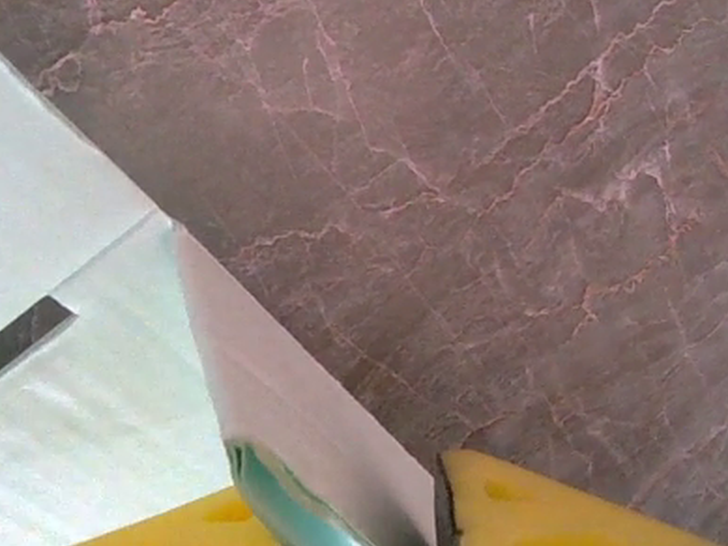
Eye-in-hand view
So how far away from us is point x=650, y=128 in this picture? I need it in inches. Close to 7.3 in.
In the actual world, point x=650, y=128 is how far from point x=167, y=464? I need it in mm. Approximately 140 mm.
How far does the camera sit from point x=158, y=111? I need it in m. Around 0.136 m.
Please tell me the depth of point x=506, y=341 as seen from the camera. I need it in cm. Roughly 18.4 cm from the viewpoint.
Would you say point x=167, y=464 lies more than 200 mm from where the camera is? nope
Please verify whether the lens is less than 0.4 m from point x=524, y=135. yep
